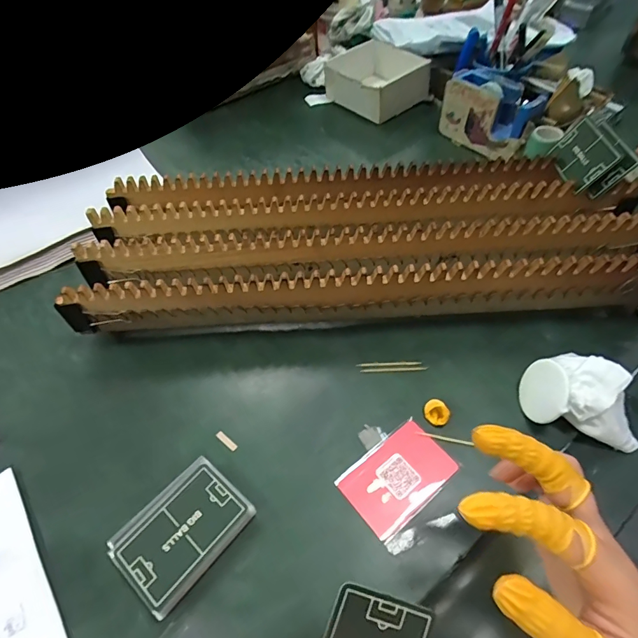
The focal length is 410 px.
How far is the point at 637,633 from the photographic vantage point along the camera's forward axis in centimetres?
18.8

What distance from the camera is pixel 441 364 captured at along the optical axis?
15.35 inches

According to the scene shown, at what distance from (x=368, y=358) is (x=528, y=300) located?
0.517 ft

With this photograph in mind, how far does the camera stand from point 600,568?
0.652 feet

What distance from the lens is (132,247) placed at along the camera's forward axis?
407 mm

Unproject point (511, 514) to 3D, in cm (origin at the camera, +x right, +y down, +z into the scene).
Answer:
(9.1, 9.2, 19.5)

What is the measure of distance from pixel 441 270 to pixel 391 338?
8.4 centimetres

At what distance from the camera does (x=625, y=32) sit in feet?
2.596

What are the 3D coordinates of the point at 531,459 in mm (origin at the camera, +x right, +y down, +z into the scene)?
(112, 74, 218)

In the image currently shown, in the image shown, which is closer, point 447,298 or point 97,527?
point 97,527

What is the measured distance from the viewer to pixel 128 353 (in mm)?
417

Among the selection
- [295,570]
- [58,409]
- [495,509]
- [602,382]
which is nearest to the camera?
[495,509]

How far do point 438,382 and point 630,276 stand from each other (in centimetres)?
19.3

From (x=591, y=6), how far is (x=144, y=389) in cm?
108.3

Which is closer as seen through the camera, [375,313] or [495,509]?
[495,509]

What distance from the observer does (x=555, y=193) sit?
428 millimetres

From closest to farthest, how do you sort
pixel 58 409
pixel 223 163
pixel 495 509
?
pixel 495 509 < pixel 58 409 < pixel 223 163

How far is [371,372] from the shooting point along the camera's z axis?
39.2 centimetres

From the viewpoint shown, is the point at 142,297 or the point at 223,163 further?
the point at 223,163

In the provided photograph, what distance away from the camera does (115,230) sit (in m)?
0.449

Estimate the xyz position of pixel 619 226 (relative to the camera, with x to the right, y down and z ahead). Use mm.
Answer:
(285, -87, 392)

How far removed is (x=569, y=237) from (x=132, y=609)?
47.7 centimetres
